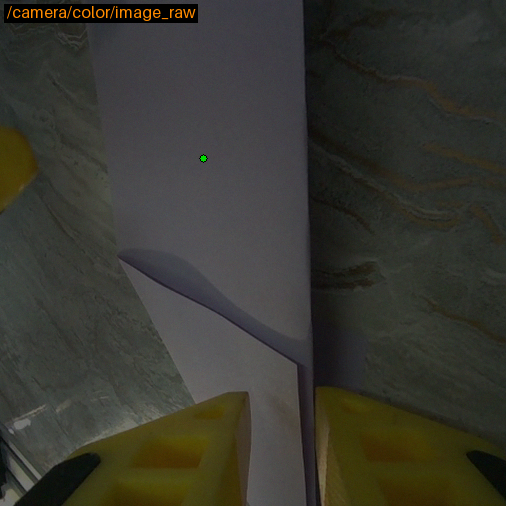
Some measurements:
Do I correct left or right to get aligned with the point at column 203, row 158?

Left.

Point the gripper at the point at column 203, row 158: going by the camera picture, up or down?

Up.

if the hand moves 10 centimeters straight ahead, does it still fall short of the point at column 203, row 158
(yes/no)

No.

